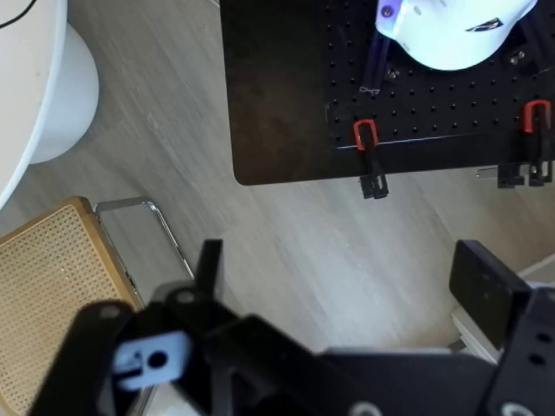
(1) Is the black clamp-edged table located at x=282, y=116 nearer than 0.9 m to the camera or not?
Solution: Yes.
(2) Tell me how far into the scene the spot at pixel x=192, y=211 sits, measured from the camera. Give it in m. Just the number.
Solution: 1.4
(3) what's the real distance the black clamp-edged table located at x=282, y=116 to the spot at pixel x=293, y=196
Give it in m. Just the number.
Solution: 0.8
